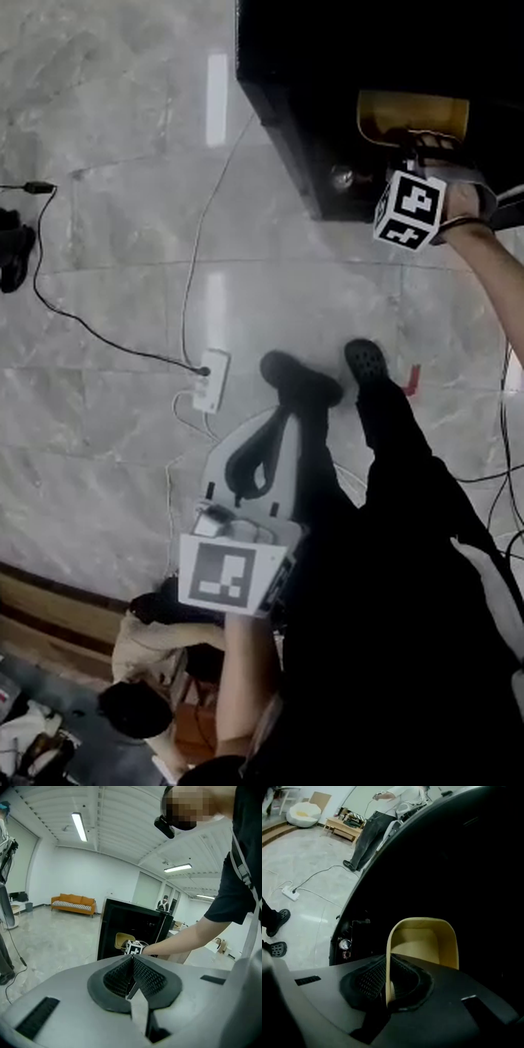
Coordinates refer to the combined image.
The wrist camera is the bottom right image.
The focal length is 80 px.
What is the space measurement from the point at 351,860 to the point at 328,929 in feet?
3.80

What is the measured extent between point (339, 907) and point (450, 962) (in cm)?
100.8

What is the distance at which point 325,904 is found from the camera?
679 millimetres

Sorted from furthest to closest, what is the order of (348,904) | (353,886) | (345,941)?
(353,886) → (345,941) → (348,904)

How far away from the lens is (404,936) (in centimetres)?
13.6

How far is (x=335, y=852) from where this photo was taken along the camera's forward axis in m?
1.01

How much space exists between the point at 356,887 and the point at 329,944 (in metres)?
0.75

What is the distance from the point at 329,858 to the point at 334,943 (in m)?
1.40

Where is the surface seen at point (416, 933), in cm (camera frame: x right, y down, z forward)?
(4.4, 3.2, 13.9)

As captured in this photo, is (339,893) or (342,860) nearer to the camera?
(339,893)

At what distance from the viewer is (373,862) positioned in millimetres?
94

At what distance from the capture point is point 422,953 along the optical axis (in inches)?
5.31

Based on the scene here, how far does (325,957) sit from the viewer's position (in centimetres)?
50.0

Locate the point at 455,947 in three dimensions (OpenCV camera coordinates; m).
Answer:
(0.121, 0.058, 0.121)

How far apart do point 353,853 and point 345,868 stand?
2.399ft

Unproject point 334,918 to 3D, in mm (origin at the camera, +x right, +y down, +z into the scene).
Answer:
(-617, 15, 703)

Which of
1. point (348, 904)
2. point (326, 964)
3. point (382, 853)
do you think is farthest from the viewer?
point (326, 964)

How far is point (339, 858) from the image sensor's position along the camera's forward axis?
103.3 centimetres

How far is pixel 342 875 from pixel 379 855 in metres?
1.29

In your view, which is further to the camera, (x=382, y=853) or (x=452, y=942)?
(x=452, y=942)

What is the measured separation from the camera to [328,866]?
83.6 centimetres

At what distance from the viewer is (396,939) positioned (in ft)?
0.43

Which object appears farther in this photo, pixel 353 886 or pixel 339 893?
pixel 353 886
